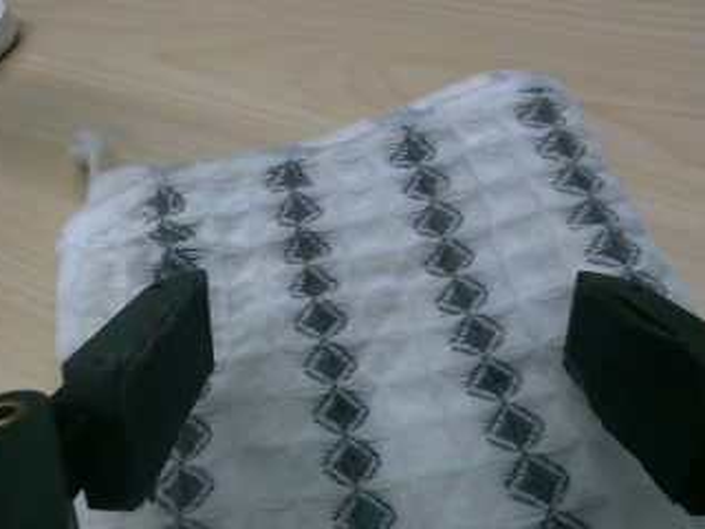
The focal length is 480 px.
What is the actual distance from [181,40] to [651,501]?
0.211 meters

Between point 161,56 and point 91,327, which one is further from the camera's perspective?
point 161,56

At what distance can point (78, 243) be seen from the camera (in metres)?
0.138

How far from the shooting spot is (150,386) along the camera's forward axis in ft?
0.228

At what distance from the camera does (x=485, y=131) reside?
0.469ft

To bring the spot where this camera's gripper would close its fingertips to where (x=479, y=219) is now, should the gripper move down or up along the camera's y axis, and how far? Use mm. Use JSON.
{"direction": "up", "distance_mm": 21}

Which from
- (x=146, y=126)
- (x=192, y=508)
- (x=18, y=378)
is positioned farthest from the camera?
(x=146, y=126)

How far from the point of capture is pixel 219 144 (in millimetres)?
161

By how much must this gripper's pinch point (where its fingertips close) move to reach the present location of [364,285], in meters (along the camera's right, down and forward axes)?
(-0.004, -0.003, 0.011)

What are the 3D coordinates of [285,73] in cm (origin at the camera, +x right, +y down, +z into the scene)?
(-2.5, -7.1, 17.8)

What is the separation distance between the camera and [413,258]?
12.6 centimetres

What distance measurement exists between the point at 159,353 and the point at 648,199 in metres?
0.136

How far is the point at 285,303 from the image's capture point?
0.402ft

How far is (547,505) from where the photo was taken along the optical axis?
9.8 centimetres

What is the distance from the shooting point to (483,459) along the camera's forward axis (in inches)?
4.01

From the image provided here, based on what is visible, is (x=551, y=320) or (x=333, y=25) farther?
(x=333, y=25)

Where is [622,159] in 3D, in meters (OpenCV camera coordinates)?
(0.082, -0.032, 0.147)

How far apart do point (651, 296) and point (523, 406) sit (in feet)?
0.118

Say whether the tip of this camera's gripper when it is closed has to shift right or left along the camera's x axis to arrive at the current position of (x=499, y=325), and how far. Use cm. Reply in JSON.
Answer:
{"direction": "right", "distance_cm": 2.8}

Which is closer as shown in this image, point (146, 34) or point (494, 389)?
point (494, 389)

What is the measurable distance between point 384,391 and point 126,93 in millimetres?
148

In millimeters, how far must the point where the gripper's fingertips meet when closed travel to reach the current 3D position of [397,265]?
16

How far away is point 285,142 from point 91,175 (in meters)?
0.064

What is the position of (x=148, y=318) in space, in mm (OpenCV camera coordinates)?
(-32, 9, 75)

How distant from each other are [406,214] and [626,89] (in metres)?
0.096

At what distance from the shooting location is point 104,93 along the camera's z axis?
0.179 m

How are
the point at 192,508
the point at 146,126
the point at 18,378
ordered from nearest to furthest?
1. the point at 192,508
2. the point at 18,378
3. the point at 146,126
